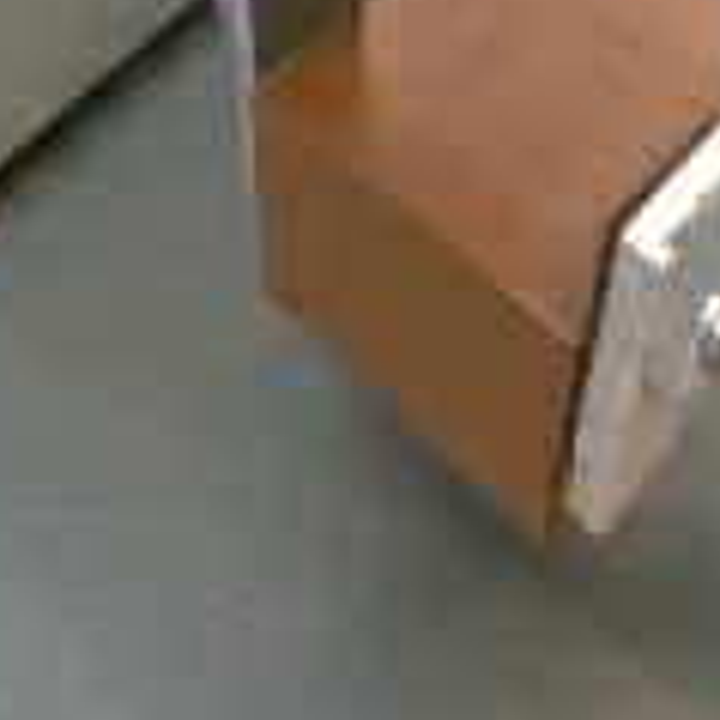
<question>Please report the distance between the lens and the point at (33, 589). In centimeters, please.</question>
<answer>19.0 cm</answer>
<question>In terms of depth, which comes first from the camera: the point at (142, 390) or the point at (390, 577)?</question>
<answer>the point at (390, 577)</answer>
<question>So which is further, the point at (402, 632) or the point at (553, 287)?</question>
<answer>the point at (402, 632)</answer>
